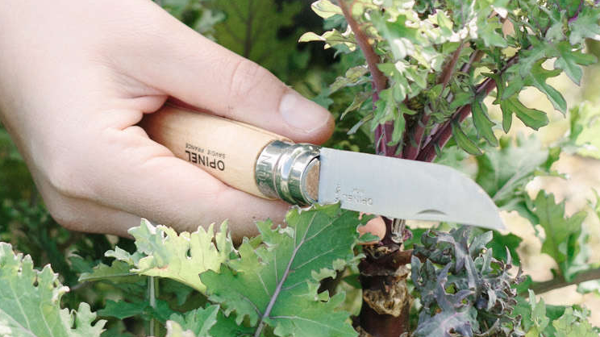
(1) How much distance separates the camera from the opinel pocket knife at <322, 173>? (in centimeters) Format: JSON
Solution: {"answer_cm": 72.2}
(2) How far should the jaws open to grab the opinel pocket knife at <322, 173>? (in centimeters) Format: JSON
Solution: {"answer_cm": 2.2}
